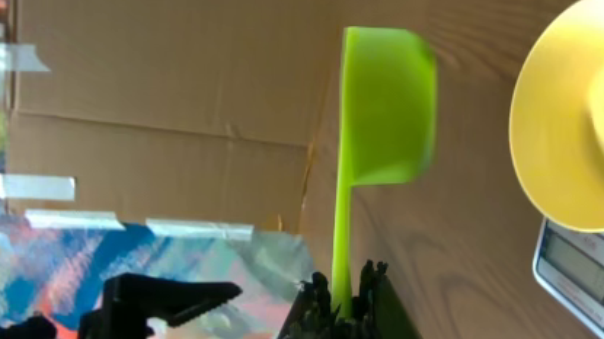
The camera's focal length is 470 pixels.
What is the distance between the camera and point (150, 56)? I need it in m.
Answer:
Estimated at 0.918 m.
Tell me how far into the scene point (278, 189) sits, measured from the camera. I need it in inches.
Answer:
It's roughly 42.1 in from the lens.
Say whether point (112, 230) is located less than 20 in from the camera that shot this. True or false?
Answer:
False
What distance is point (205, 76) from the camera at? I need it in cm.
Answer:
94.8 cm, roughly.
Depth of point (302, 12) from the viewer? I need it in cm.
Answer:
Maybe 93.2 cm.
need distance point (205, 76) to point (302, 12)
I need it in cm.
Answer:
roughly 23.1 cm
